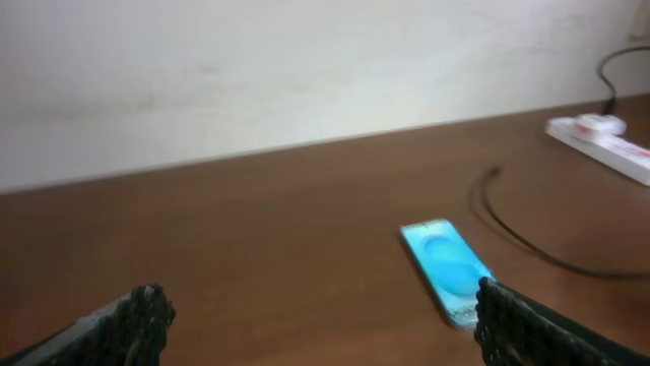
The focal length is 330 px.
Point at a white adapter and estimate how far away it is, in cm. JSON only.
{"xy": [587, 132], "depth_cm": 55.3}
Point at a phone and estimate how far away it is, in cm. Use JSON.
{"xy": [452, 267], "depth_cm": 37.2}
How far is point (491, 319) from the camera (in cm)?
9.2
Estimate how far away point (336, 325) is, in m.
0.327
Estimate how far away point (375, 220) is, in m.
0.459
